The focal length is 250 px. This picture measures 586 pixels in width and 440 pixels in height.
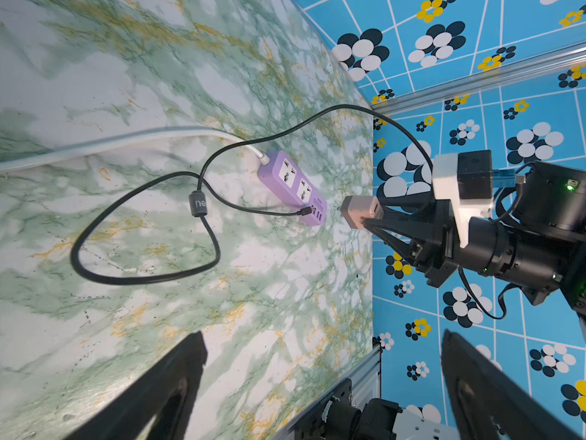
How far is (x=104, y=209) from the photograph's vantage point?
23.9 centimetres

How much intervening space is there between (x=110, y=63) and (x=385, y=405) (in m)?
0.602

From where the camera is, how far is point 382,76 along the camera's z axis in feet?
2.256

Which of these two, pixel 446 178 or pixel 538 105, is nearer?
pixel 446 178

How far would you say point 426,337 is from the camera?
0.702m

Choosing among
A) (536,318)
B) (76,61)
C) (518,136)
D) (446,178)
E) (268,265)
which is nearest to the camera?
(446,178)

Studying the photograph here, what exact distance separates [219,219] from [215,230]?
0.050 ft

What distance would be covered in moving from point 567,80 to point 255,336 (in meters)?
0.922

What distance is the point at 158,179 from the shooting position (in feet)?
0.894

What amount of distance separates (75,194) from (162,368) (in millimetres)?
207

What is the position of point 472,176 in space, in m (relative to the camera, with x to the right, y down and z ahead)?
(0.145, -0.033, 0.183)

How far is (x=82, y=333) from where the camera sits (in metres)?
0.229

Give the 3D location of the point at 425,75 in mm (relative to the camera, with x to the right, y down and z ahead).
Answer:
(393, -400, 673)

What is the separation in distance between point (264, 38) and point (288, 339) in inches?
18.55

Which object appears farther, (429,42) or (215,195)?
(429,42)

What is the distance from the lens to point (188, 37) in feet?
0.986

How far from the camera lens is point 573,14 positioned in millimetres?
454

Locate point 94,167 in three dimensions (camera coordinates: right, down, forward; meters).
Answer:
(-0.172, -0.044, 0.234)

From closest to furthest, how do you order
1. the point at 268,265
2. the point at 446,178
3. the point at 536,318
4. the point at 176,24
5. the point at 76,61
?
1. the point at 446,178
2. the point at 76,61
3. the point at 176,24
4. the point at 268,265
5. the point at 536,318

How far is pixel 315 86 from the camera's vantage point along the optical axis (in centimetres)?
51.7

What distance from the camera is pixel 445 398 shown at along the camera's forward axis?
66.2 cm

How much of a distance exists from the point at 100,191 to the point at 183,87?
0.140 metres

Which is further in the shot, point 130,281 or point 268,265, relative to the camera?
point 268,265
